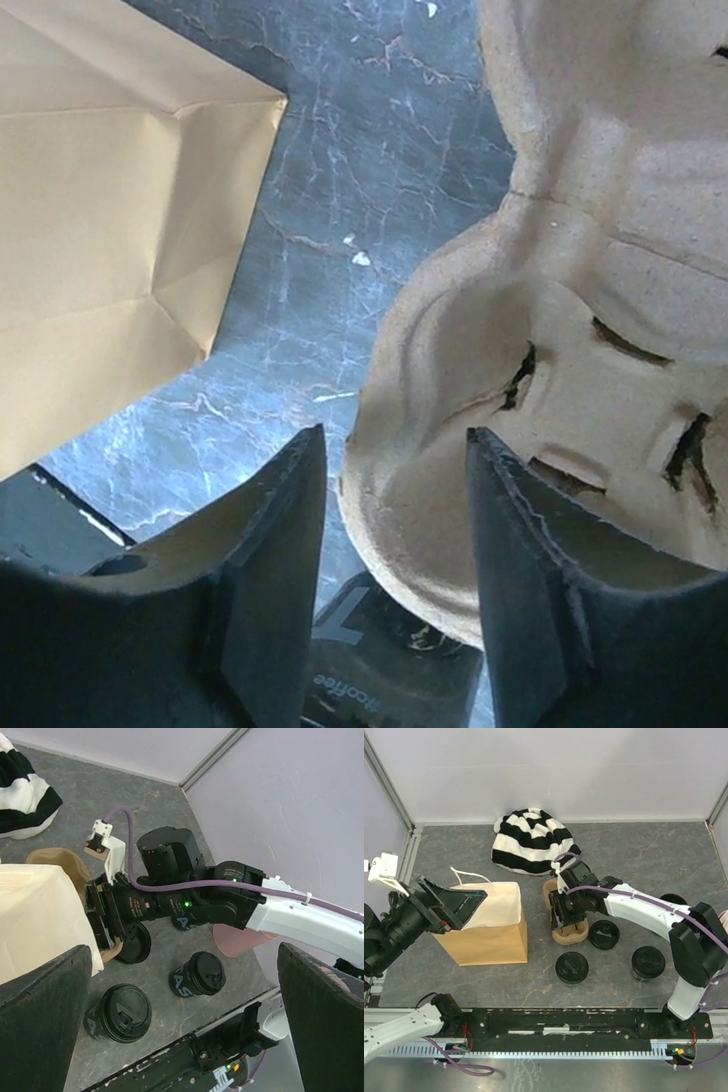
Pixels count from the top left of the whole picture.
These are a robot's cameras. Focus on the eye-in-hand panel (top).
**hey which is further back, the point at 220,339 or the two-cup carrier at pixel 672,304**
The point at 220,339.

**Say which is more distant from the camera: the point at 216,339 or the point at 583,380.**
The point at 216,339.

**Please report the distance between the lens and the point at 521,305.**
Approx. 15.5 cm.

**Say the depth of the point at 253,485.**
Approx. 10.7 cm.

